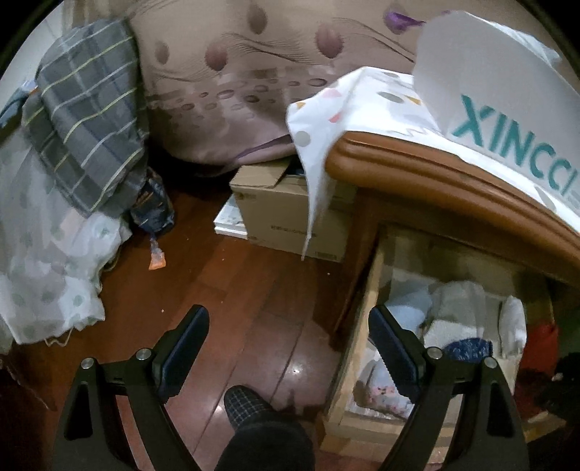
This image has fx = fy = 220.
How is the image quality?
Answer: Fairly clear, with slight softness
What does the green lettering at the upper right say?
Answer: The lettering is teal-blue rather than green, and the visible part reads "XINCCI".
Give me the range from the camera to the cardboard box near (x=290, y=214).
Answer: About 20.8 in
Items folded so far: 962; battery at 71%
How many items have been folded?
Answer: 962 items
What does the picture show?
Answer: A black gripper is held over a reddish-brown wood floor beside an open pale wooden drawer of folded or bundled cloth items, with a cardboard box and hanging fabric behind.
